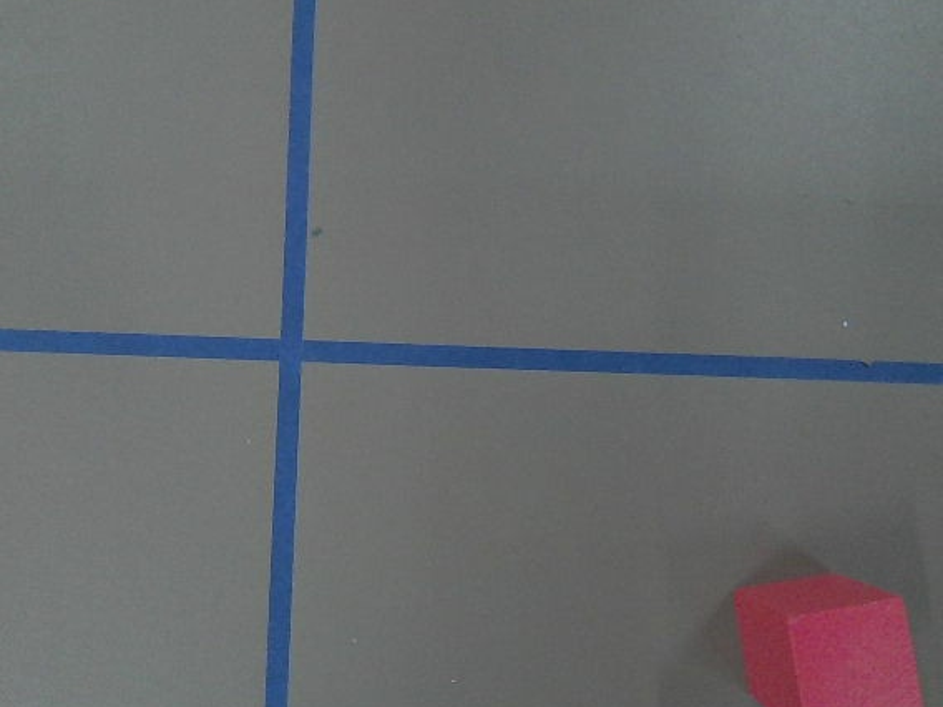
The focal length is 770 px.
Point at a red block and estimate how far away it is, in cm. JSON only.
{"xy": [830, 664], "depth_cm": 30.3}
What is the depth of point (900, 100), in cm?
36.7
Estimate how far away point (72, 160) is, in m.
0.35
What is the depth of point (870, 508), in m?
0.36
